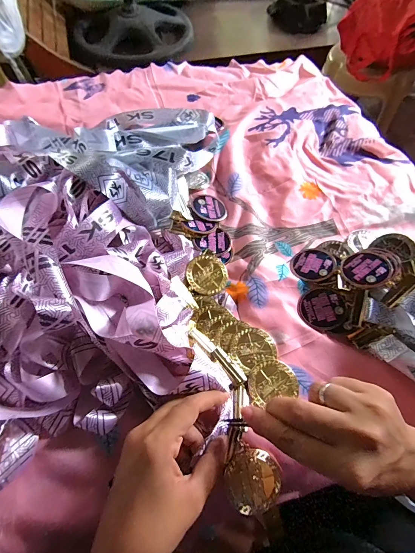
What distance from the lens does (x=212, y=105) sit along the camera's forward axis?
0.52 m

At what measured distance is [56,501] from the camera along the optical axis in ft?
0.80

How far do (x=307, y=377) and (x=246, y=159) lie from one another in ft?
1.06

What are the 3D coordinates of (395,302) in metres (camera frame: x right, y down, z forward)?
(0.195, 0.027, 0.299)

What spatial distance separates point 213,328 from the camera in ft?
1.04

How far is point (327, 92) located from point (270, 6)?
1.20m

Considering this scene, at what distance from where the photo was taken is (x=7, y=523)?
0.23 meters

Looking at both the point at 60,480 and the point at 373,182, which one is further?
the point at 373,182

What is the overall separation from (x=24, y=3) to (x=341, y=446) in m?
1.63

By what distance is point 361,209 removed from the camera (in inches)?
15.73

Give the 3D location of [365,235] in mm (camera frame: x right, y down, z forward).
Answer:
(209, -54, 382)

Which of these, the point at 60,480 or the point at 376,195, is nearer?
the point at 60,480

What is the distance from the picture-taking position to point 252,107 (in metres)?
0.51

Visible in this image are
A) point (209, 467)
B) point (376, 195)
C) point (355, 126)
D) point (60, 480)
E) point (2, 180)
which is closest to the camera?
point (209, 467)

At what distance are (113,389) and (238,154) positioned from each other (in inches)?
14.61

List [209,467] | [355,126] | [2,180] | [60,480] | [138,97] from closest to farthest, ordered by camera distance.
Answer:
[209,467] < [60,480] < [2,180] < [355,126] < [138,97]

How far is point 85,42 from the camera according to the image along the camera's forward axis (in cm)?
114.8

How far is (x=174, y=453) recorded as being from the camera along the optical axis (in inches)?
8.17

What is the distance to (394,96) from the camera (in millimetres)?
1065

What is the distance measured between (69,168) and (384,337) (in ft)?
1.26

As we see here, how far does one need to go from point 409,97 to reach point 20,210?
1.63 m

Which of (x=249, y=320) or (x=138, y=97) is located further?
(x=138, y=97)

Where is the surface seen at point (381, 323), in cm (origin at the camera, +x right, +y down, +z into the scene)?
(18.4, 4.9, 30.4)
